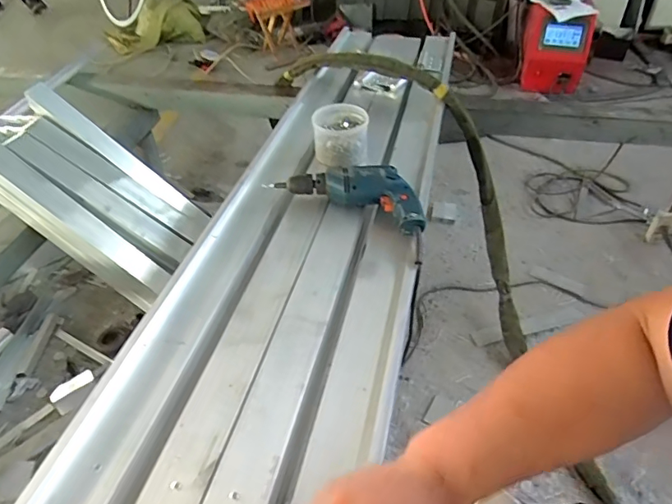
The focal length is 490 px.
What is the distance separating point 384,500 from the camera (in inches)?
12.81

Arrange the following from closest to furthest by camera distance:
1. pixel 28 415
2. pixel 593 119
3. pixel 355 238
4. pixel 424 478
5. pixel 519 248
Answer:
pixel 424 478 → pixel 355 238 → pixel 28 415 → pixel 593 119 → pixel 519 248

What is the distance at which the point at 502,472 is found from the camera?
0.357 m

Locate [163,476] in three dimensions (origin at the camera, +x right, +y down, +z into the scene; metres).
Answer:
(-0.200, 0.261, 0.570)

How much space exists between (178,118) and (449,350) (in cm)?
134.6

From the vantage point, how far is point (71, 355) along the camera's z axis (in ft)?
4.501

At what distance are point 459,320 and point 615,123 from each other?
29.55 inches

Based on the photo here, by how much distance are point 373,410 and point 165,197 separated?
40.11 inches

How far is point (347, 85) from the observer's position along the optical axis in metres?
1.348

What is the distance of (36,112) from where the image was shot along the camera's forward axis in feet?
4.216

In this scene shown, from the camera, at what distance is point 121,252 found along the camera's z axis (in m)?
1.236

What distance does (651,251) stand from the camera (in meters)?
1.690

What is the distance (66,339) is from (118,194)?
0.463m

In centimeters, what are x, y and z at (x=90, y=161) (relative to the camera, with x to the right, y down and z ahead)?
(-65.5, -24.3, 131.3)

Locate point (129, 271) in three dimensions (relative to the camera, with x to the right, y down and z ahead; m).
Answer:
(-0.518, 0.048, 1.231)

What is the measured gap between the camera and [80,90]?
5.156 feet

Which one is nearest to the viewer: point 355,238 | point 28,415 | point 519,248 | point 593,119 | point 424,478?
point 424,478

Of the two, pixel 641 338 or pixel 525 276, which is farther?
pixel 525 276

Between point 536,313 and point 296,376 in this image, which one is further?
point 536,313

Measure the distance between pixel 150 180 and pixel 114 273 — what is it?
0.313 m

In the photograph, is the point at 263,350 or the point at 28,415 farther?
the point at 28,415

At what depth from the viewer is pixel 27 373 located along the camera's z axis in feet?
4.340

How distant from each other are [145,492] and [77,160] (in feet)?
3.298
